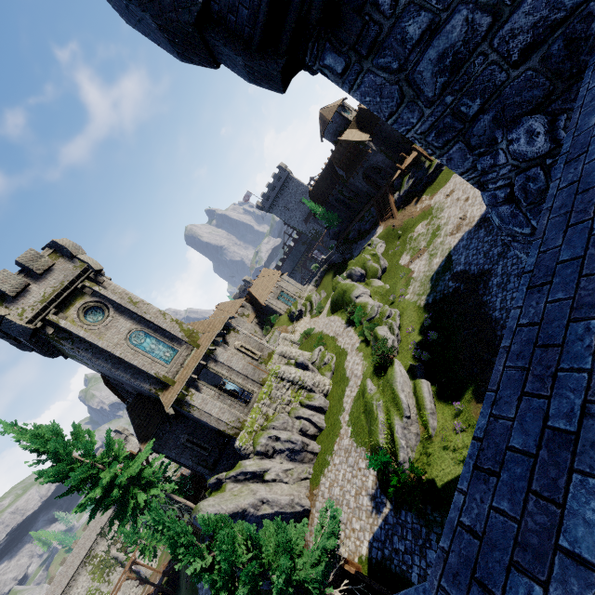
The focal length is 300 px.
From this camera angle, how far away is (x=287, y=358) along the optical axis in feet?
97.2

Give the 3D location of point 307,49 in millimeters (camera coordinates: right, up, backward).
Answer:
(158, 4018, -4824)

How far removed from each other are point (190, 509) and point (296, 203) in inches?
2454

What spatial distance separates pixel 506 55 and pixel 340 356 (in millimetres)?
25263

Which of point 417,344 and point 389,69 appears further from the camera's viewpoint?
point 417,344

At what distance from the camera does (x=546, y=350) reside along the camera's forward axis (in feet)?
6.91

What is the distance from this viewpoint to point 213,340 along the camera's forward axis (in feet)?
81.4

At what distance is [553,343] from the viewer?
2.09 metres

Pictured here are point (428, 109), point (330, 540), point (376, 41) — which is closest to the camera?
point (376, 41)

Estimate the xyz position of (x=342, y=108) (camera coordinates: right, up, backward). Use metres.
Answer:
(6.71, 28.14, -44.25)

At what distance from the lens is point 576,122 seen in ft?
10.4

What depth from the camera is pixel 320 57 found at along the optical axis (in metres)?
4.82

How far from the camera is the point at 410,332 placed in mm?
22953

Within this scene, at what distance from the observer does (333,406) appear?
23.5 metres

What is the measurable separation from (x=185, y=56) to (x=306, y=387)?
2350cm

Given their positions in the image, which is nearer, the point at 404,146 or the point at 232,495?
the point at 232,495

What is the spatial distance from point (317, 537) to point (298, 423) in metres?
9.61

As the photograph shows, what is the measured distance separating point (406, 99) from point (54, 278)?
2649 cm

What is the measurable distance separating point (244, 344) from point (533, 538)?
1125 inches

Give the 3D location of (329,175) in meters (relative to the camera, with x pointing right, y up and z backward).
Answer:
(5.47, 20.86, -50.75)

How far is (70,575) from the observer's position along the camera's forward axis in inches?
2285

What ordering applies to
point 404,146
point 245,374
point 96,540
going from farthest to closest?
point 96,540, point 404,146, point 245,374

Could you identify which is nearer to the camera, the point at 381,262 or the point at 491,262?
the point at 491,262
